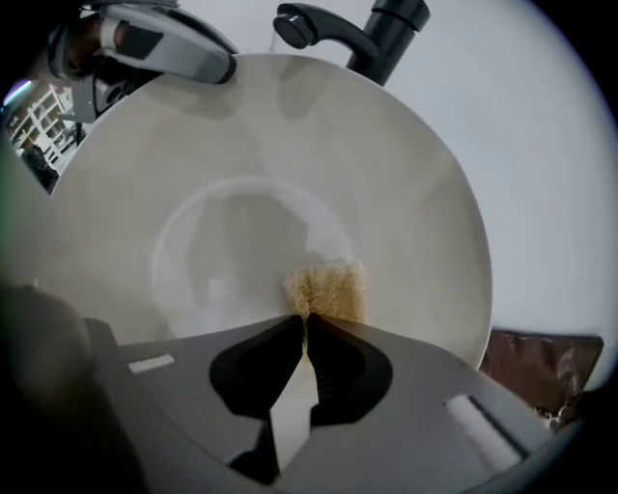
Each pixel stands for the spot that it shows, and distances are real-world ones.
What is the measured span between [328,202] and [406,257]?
0.251 feet

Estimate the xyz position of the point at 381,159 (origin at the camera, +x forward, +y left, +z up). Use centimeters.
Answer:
(9.7, -5.7, 6.6)

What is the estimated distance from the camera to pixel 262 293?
0.099m

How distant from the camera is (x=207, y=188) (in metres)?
0.088

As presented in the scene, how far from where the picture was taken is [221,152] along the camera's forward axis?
0.286 ft

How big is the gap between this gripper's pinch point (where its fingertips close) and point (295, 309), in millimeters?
5

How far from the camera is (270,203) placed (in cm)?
9.9

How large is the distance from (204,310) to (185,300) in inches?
0.60

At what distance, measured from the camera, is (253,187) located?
96mm

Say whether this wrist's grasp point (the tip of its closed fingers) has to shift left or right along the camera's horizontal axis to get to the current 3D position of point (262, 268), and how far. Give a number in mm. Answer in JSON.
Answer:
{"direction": "left", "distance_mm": 25}

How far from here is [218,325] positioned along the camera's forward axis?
0.091m

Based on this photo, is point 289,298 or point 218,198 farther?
point 289,298

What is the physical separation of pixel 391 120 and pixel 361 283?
14.3 cm

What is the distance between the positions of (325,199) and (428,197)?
9.1 centimetres

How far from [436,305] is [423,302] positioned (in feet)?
0.056

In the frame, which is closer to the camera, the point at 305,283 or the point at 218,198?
the point at 218,198

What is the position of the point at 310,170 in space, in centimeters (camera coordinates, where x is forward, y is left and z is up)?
(10.2, -0.2, 5.6)

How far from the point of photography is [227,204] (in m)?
0.092

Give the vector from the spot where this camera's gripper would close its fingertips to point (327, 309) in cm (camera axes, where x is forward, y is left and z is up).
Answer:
(0.8, -2.3, 0.0)

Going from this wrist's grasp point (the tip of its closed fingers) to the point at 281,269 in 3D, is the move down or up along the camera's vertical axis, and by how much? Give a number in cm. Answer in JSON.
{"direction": "up", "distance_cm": 3.5}

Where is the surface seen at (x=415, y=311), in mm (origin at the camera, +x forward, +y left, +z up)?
(106, -96, -59)

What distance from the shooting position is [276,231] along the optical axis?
101 mm

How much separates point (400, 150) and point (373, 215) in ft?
0.204

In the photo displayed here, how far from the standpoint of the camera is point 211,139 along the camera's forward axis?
0.273 ft
